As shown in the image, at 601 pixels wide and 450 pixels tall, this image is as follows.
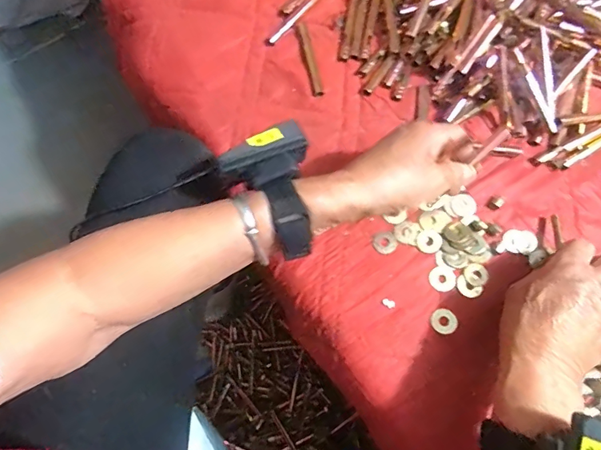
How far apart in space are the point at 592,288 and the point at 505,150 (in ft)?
0.508

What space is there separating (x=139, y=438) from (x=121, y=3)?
46.8 centimetres

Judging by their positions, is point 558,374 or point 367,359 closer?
point 558,374

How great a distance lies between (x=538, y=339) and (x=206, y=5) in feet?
1.489

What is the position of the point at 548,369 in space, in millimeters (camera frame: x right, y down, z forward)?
(169, 98, 300)

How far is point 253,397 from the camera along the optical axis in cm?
71.0

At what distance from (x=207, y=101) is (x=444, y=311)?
0.303 metres

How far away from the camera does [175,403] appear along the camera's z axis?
43.3cm

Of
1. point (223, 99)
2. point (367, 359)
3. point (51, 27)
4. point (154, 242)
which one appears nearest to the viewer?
point (154, 242)

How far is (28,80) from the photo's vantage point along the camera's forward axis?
99.6 centimetres

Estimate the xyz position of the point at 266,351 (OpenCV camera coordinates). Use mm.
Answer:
(-57, 213, 731)

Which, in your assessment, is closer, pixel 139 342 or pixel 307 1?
pixel 139 342

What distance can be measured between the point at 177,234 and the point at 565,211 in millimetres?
353

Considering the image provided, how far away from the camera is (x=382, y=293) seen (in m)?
0.391

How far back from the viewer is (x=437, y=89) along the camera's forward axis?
1.435 feet

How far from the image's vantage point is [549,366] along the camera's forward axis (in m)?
0.302

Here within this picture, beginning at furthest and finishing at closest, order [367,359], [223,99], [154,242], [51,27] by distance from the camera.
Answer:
[51,27] > [223,99] > [367,359] > [154,242]

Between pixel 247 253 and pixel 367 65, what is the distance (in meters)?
0.254

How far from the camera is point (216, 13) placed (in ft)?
1.533

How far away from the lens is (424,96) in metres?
0.445

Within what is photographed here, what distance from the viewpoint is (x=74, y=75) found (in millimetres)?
1002

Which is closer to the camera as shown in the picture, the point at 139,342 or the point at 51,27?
the point at 139,342

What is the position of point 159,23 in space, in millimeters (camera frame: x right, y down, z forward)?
(-154, -220, 465)
